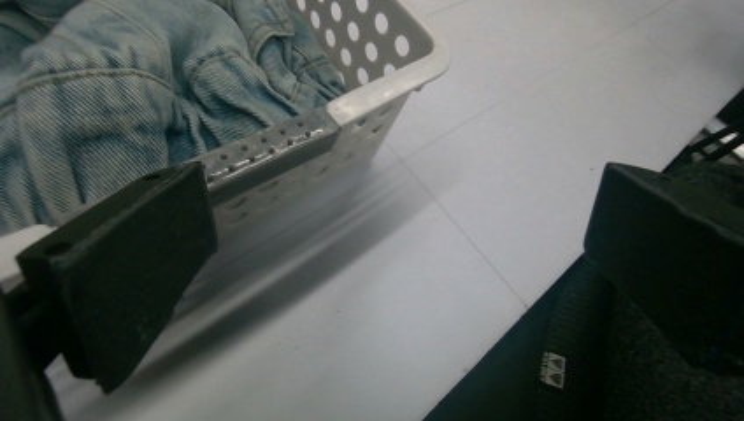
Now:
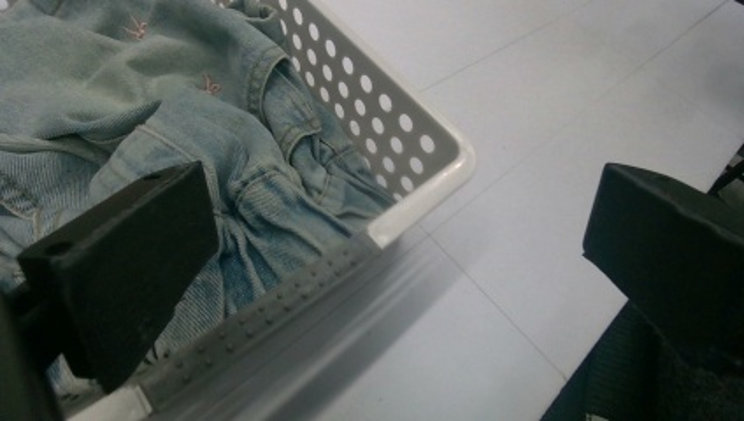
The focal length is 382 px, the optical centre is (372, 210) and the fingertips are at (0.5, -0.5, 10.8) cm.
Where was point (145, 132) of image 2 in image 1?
[94, 3]
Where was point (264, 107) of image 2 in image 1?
[232, 3]
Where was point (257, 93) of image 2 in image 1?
out of view
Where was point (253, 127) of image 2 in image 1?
[217, 14]
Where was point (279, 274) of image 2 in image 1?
[228, 144]
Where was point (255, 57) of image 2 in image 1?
out of view
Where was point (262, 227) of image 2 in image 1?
[217, 107]
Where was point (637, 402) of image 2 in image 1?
[593, 338]
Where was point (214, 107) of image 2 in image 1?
out of view
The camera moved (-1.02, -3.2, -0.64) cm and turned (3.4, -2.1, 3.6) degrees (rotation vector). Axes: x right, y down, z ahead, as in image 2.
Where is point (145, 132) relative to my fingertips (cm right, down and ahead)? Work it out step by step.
In image 1: (94, 3)
Lens distortion: small
With the camera's turn undone = (94, 3) rotated by (-3.4, 2.1, -3.6) degrees = (111, 52)
Disparity in y = 52 - 132 = -80 px
Pixels from centre = 52 - 210 = -158 px
Depth = (focal length * move down - pixels from centre * move ahead) / disparity = (382 * (-3.2) - (-158) * (-0.64)) / (-80) = (-1222.4 - 101.12) / (-80) = -1323.52 / (-80) = 16.5 cm
Right of the camera = (x - centre x) * depth / focal length = (145 - 372) * 16.5 / 382 = -9.8 cm
Down from the camera = (y - centre y) * depth / focal length = (132 - 210) * 16.5 / 382 = -3.4 cm
Offset = (right, down, depth) - fingertips = (-9.8, -3.4, 16.5) - (0.5, -0.5, 10.8) = (-10.3, -2.9, 5.7) cm
Would closing now pinch that exact spot? no
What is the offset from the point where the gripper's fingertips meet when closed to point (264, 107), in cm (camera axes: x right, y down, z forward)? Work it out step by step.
In image 1: (232, 3)
Lens distortion: small
With the camera's turn undone = (232, 3) rotated by (-3.4, 2.1, -3.6) degrees = (240, 42)
Disparity in y = 42 - 107 = -65 px
Pixels from centre = 42 - 210 = -168 px
Depth = (focal length * move down - pixels from centre * move ahead) / disparity = (382 * (-3.2) - (-168) * (-0.64)) / (-65) = (-1222.4 - 107.52) / (-65) = -1329.92 / (-65) = 20.5 cm
Right of the camera = (x - centre x) * depth / focal length = (264 - 372) * 20.5 / 382 = -5.8 cm
Down from the camera = (y - centre y) * depth / focal length = (107 - 210) * 20.5 / 382 = -5.5 cm
Offset = (right, down, depth) - fingertips = (-5.8, -5.5, 20.5) - (0.5, -0.5, 10.8) = (-6.3, -5.0, 9.7) cm
Would closing now pinch that exact spot? no
